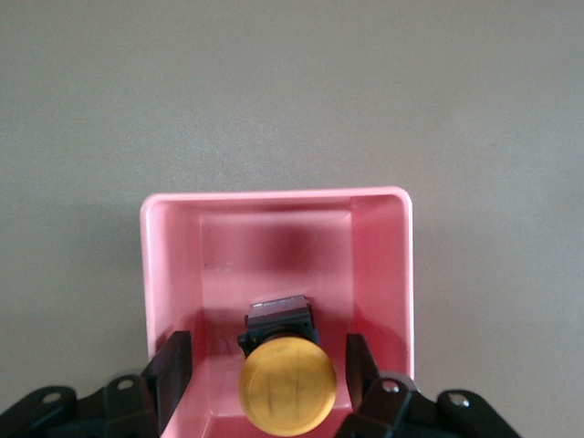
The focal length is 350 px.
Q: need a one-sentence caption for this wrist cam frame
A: Two black gripper fingers reach toward an item with a round yellow top in a pink bin on a grey surface.
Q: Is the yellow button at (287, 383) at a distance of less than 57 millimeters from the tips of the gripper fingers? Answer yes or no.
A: yes
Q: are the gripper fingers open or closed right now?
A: open, with a gap between them
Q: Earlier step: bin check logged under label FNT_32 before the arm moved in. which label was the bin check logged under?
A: FNT_32
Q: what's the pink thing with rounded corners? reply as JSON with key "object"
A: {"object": "open rectangular bin"}
